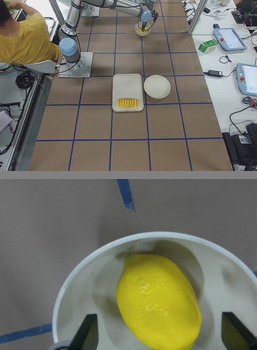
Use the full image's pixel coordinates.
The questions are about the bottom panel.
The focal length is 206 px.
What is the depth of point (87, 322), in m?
0.132
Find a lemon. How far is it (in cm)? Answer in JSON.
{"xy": [158, 301], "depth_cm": 14.6}
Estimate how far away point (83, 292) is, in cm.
16.4
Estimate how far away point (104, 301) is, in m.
0.193
